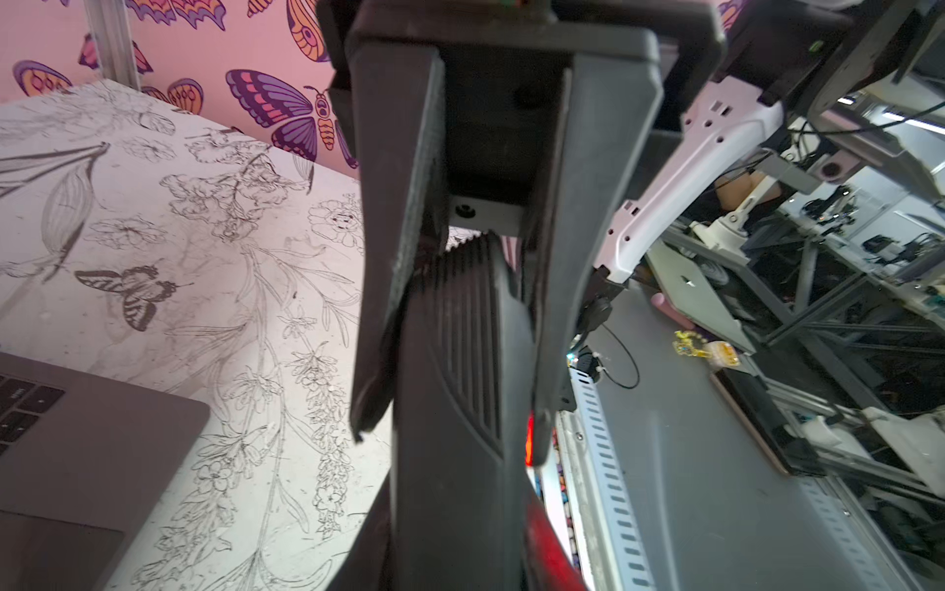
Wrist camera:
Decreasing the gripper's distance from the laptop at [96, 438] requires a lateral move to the left.
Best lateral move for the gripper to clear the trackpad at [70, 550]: right.
